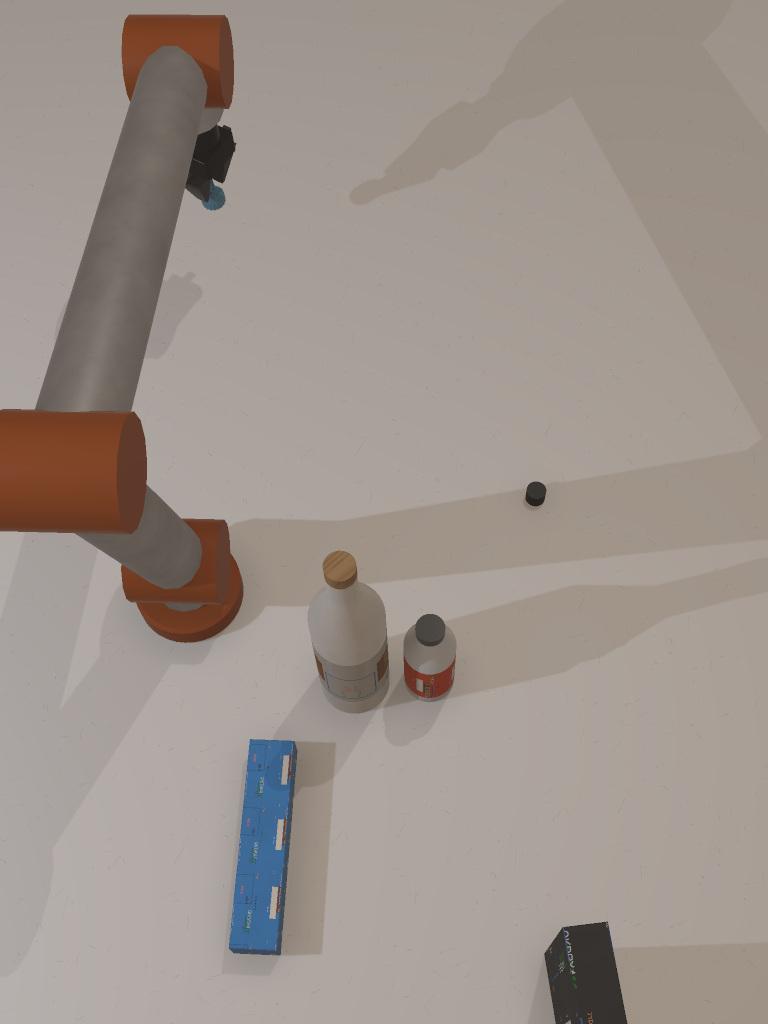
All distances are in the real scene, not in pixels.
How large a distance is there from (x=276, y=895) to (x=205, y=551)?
0.35 metres

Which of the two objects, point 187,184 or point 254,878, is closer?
point 254,878

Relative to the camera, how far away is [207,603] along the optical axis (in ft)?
4.23

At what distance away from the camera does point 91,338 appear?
0.94 metres

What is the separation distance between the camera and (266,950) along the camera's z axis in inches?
45.91

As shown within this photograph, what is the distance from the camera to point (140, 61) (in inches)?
47.88

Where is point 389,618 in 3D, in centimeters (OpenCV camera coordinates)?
(0.6, 12.1, 136.0)

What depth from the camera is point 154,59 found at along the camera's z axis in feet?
3.94

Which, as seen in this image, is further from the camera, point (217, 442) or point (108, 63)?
point (108, 63)

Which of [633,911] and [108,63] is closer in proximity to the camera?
[633,911]

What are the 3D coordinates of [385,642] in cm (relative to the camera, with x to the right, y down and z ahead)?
(0.1, 13.0, 119.6)

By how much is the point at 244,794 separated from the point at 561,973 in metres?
0.36

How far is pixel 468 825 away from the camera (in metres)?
1.25

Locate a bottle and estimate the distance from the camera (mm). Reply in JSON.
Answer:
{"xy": [349, 638], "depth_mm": 1133}

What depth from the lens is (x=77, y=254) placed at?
1614mm

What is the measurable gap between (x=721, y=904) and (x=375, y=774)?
0.37m

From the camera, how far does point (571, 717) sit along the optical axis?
51.25 inches

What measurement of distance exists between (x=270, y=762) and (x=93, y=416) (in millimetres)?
505

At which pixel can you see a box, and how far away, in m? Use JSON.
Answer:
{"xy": [264, 848], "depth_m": 1.208}
